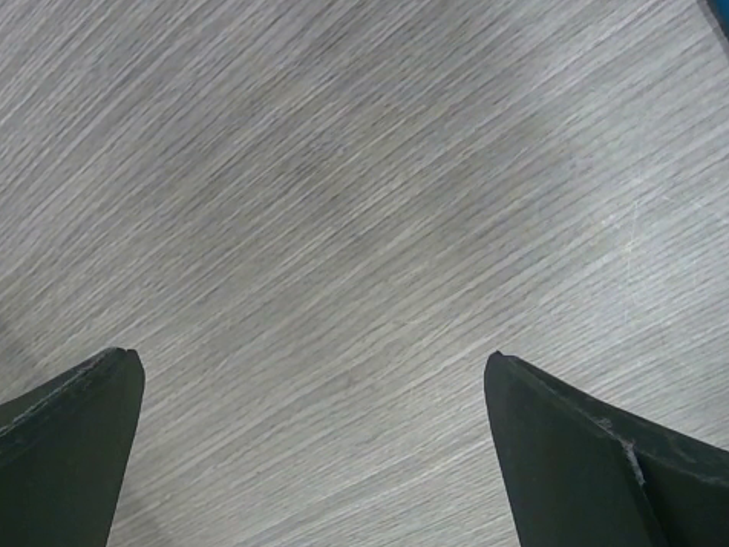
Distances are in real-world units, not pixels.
As the crow flies, pixel (221, 222) to pixel (530, 507) is 7 inches.
Pixel (504, 350) lies at a distance from pixel (694, 193) of about 3 inches.
Checking pixel (500, 68) against pixel (530, 507), the farther from the camera turns out to be pixel (500, 68).
Between pixel (694, 193) and pixel (221, 222), the one lying at greater depth is pixel (221, 222).
The range from the camera to pixel (544, 527) is 4 inches.
The image puts pixel (504, 350) at a depth of 9 inches.
As far as I can tell, pixel (71, 36) is 9 inches from the camera.
